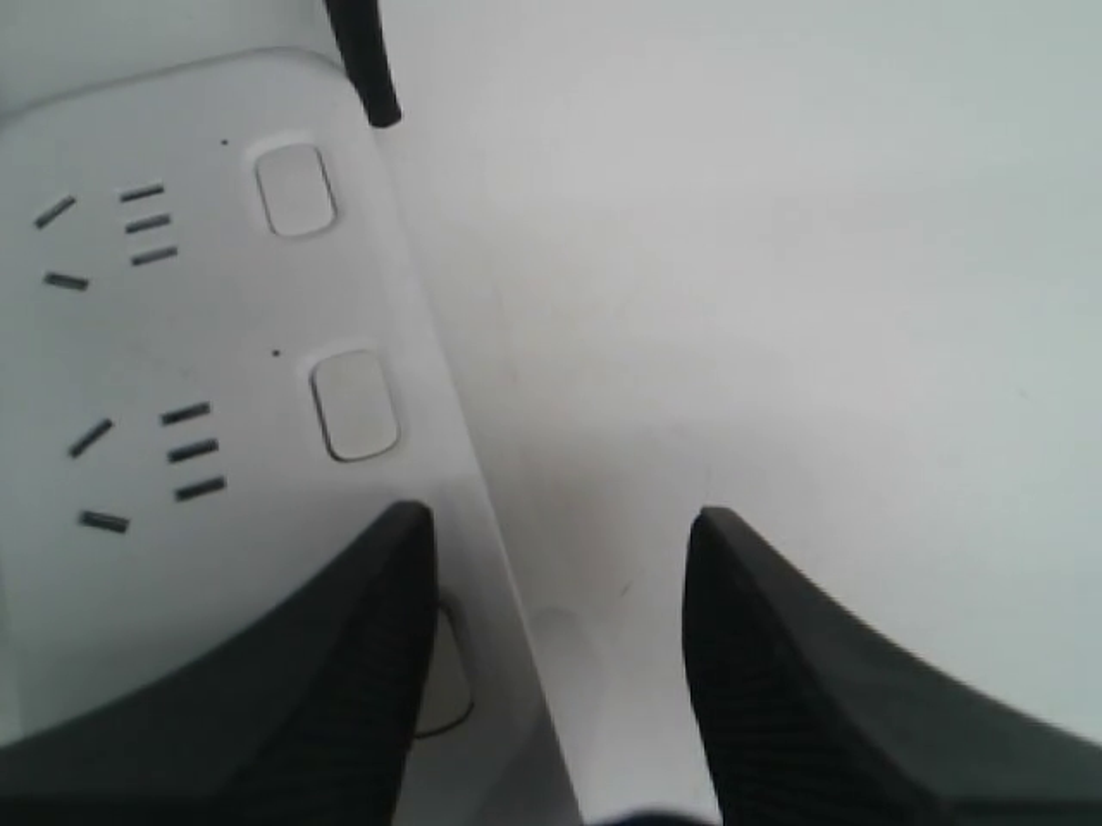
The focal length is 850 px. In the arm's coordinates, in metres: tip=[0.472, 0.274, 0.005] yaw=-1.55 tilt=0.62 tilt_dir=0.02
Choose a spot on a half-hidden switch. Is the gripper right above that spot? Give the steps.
Half-hidden switch: pixel (448, 680)
Spot straight below the gripper: (554, 612)
Gap right in the image ≈ -0.015 m
Gap up in the image ≈ -0.009 m
Image right, in the arm's axes = (cos(yaw), sin(yaw)) = (cos(-1.55), sin(-1.55)) = (0.021, -1.000)
Image up, in the arm's axes = (-sin(yaw), cos(yaw)) = (1.000, 0.021)
Move = gap right · image right + gap up · image up = -0.015 · (0.021, -1.000) + (-0.009) · (1.000, 0.021) = (-0.009, 0.015) m
Goal = tip + move = (0.472, 0.274) + (-0.009, 0.015) = (0.463, 0.289) m
Distance to move = √((-0.009)² + 0.015²) = 0.017 m
Lined up (within 0.02 m)? 0.017 < 0.02, so yes
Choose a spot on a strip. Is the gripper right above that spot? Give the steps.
Strip: pixel (207, 345)
Spot straight below the gripper: (554, 612)
Gap right in the image ≈ -0.053 m
Gap up in the image ≈ 0.038 m
Image right, in the arm's axes = (cos(yaw), sin(yaw)) = (cos(-1.55), sin(-1.55)) = (0.021, -1.000)
Image up, in the arm's axes = (-sin(yaw), cos(yaw)) = (1.000, 0.021)
Move = gap right · image right + gap up · image up = -0.053 · (0.021, -1.000) + 0.038 · (1.000, 0.021) = (0.037, 0.054) m
Goal = tip + move = (0.472, 0.274) + (0.037, 0.054) = (0.509, 0.328) m
Distance to move = √(0.037² + 0.054²) = 0.065 m
Lined up (within 0.02 m)? 0.065 ≥ 0.02, so no
